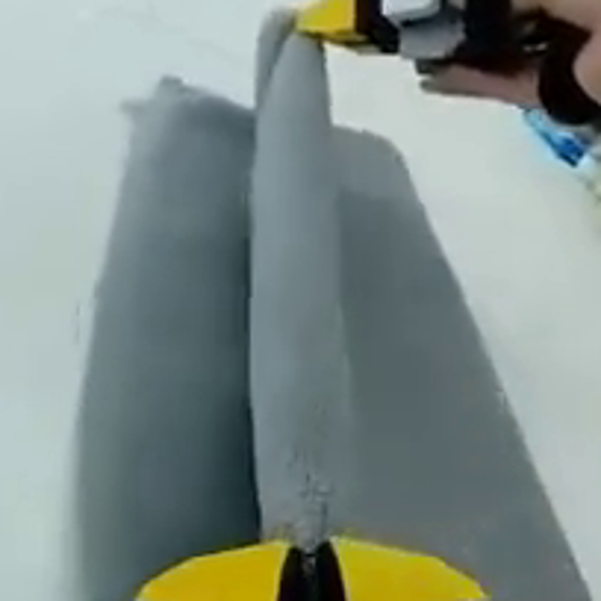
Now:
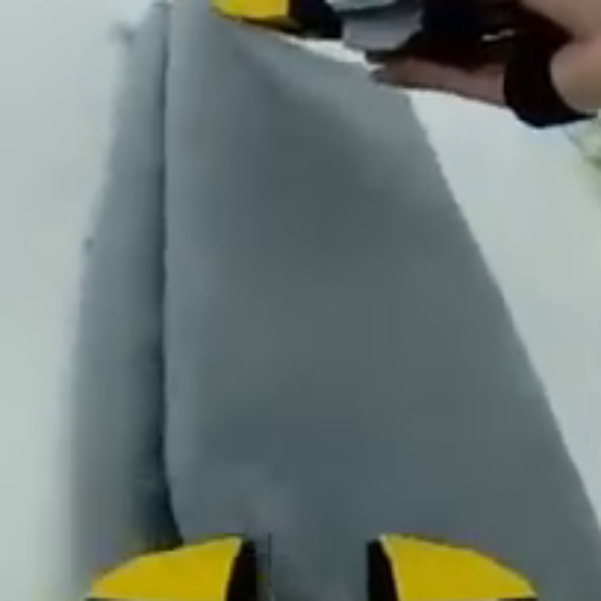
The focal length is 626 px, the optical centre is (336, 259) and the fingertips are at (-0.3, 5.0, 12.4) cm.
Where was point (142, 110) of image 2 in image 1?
[146, 177]
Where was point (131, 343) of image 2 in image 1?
[134, 380]
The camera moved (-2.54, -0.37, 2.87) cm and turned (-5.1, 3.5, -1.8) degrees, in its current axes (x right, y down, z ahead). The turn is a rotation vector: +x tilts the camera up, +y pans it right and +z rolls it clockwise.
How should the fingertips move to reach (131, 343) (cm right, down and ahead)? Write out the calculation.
Same point in image 1: (134, 380)
Lens distortion: too large to triangulate
Depth ~ 17.4 cm
Right of the camera ~ -6.0 cm
Down from the camera ~ 2.4 cm
From the fingertips = (right, down, depth) - fingertips = (-6.0, 2.4, 17.4) - (-0.3, 5.0, 12.4) = (-5.7, -2.6, 5.0) cm
Is that point where the fingertips would close? no
